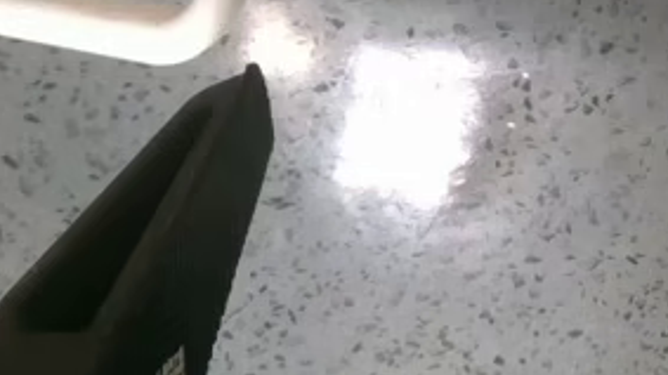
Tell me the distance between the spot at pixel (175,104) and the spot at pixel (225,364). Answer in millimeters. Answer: ~80 mm
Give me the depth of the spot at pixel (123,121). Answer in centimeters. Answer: ~20.6 cm
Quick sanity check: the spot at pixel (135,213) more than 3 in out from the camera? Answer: Yes
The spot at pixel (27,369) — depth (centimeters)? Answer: ~8.0 cm
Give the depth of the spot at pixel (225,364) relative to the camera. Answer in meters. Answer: ~0.236 m
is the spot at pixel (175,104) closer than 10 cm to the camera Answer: No
